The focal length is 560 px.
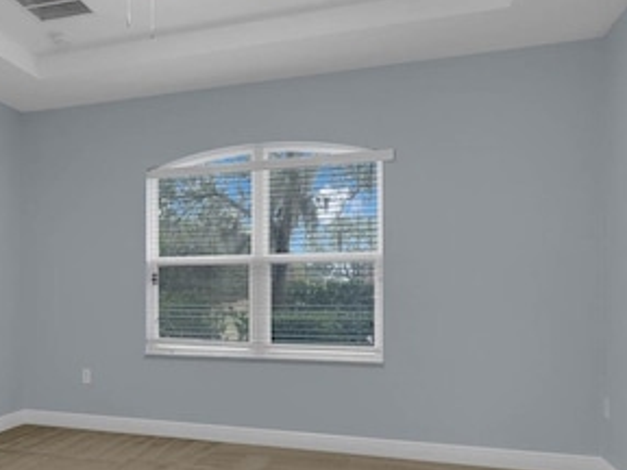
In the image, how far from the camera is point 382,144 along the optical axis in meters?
4.21

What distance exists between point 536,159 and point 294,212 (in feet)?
5.30

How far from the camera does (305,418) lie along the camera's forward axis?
4.06 metres

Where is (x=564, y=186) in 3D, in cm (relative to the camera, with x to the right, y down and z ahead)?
(154, -28, 400)

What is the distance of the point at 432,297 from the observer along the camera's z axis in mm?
4046

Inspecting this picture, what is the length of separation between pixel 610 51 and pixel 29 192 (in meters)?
4.31

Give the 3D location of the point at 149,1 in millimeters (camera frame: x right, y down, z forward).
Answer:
(-1001, -1377, 3392)

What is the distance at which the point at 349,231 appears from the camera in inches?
168

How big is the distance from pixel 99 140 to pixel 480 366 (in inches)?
133

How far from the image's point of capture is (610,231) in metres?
3.82

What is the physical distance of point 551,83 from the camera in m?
4.07

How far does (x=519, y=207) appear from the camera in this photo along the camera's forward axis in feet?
13.2

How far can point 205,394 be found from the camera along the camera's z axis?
165 inches

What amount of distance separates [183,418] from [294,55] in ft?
9.08

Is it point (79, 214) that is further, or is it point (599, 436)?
point (79, 214)

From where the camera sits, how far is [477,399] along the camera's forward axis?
3914mm

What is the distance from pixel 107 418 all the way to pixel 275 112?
2773 millimetres

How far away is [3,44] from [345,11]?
2.25 meters

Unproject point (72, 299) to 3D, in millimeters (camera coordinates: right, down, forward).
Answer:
(-2042, 539, 4460)
